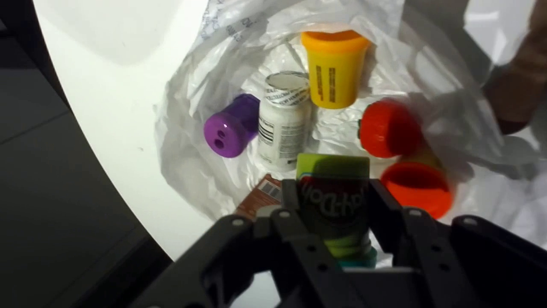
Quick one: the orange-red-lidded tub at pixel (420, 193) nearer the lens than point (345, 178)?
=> No.
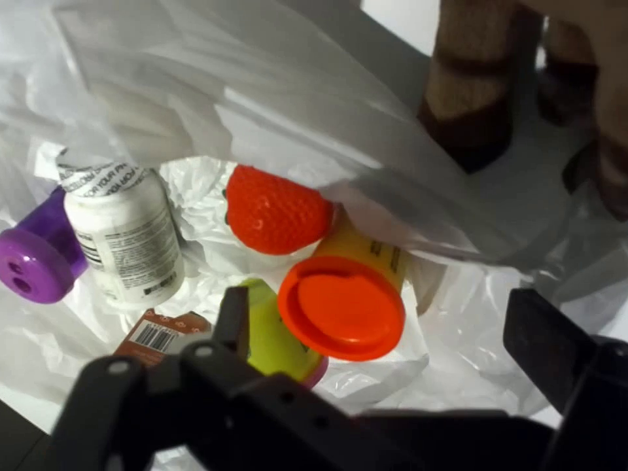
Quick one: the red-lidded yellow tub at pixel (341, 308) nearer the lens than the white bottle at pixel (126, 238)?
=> Yes.
